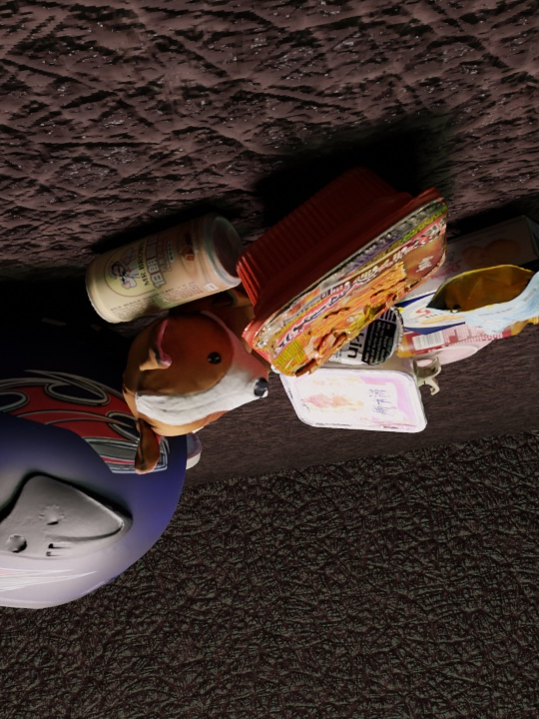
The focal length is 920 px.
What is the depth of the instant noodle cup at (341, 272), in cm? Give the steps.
Edge pixels: (248, 343), (434, 188)
Physical size ≈ 18.0 cm
Apparent size = √((434 − 248)² + (343 − 188)²) = 242 px
Distance = focal length × physical size / apparent size = 920 × 18.0 / 242 = 68.4 cm
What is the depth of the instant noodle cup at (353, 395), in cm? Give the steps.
Edge pixels: (290, 402), (420, 394)
Physical size ≈ 16.9 cm
Apparent size = √((420 − 290)² + (402 − 394)²) = 130 px
Distance = focal length × physical size / apparent size = 920 × 16.9 / 130 = 119.6 cm
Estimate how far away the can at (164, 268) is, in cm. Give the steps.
Edge pixels: (87, 295), (242, 243)
Physical size ≈ 12.6 cm
Apparent size = √((242 − 87)² + (295 − 243)²) = 163 px
Distance = focal length × physical size / apparent size = 920 × 12.6 / 163 = 71.1 cm
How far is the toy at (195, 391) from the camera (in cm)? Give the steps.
Edge pixels: (238, 288), (136, 471)
Physical size ≈ 17.5 cm
Apparent size = √((238 − 136)² + (471 − 288)²) = 210 px
Distance = focal length × physical size / apparent size = 920 × 17.5 / 210 = 76.7 cm
